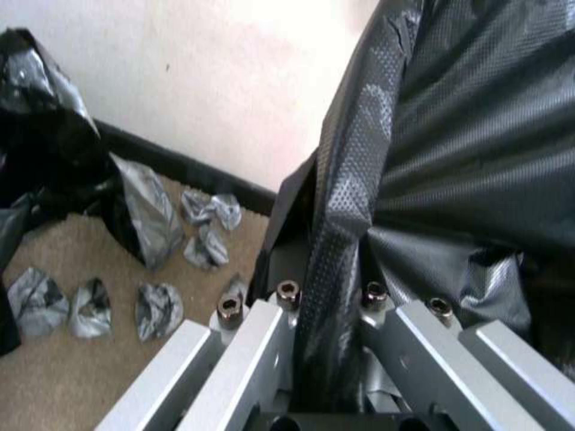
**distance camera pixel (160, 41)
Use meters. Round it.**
0.37

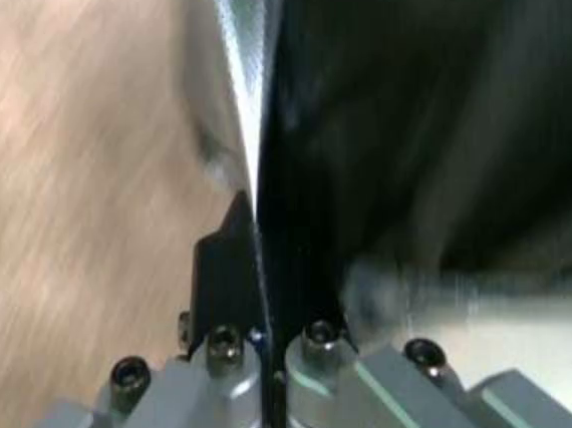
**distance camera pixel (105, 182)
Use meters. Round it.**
0.33

